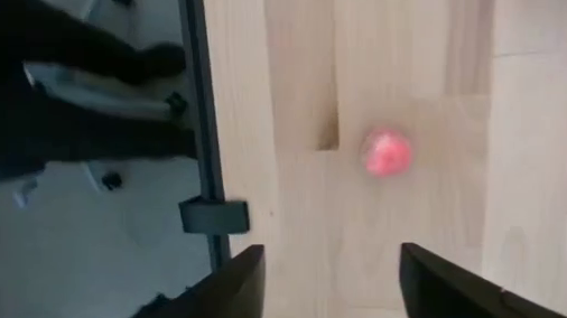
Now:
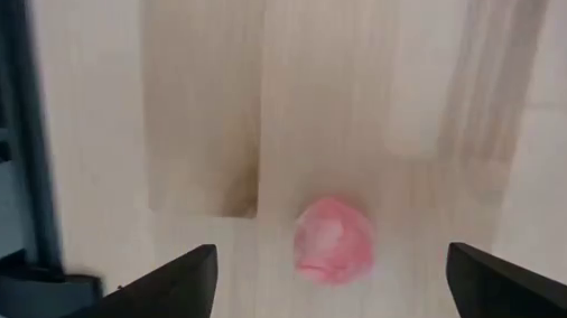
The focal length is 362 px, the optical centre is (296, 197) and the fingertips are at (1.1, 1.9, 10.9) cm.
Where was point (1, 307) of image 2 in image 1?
[187, 227]
